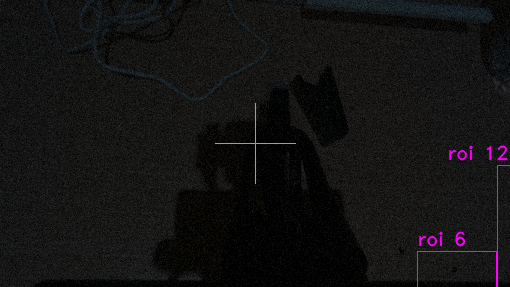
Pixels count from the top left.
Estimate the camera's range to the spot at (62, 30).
21.4 cm
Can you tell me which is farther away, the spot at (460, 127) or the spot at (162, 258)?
The spot at (460, 127)
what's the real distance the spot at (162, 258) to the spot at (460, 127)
24.6 cm
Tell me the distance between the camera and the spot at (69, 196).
17.3 cm
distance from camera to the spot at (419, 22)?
24.3 cm
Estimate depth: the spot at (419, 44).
23.6 cm
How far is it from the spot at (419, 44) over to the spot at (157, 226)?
26.8 cm
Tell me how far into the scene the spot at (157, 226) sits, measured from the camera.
16.8 cm
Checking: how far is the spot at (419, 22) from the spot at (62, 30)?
31.8 cm
